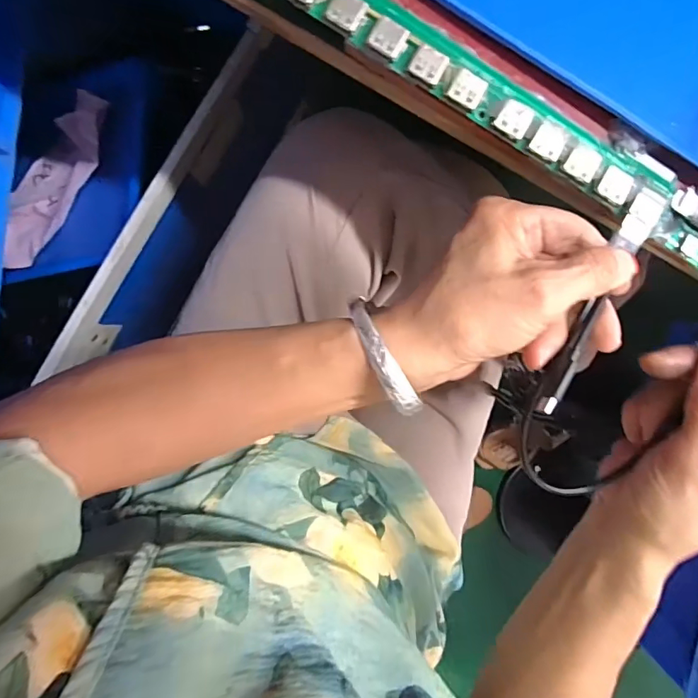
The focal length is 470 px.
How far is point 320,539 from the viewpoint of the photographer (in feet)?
1.118

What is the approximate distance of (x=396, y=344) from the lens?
193 mm

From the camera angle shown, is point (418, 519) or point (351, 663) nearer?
point (351, 663)

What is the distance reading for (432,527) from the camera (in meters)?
0.427

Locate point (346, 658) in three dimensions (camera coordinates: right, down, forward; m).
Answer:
(0.002, 0.157, 0.263)

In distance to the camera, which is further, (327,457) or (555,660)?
(327,457)

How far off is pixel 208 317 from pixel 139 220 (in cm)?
13.5

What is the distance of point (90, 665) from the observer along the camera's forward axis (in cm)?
16.8

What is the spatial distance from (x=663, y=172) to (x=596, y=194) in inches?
1.48

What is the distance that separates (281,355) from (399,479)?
0.840 ft

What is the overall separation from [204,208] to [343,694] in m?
0.449

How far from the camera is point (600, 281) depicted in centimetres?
18.0

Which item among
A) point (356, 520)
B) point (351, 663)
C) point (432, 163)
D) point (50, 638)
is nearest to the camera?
point (50, 638)

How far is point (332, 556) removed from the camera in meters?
0.335

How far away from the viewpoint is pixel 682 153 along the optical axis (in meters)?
0.190

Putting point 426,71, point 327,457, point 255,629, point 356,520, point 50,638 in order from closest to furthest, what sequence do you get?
point 50,638, point 426,71, point 255,629, point 356,520, point 327,457

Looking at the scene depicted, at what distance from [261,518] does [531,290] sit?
0.247m

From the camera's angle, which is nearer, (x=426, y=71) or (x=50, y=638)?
(x=50, y=638)

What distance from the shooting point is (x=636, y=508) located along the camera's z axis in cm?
21.5

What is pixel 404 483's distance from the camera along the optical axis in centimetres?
42.8

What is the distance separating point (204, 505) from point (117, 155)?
1.221 feet

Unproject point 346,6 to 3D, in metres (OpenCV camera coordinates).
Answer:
(0.000, -0.141, 0.182)

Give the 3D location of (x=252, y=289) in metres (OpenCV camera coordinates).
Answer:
(-0.068, -0.047, 0.360)
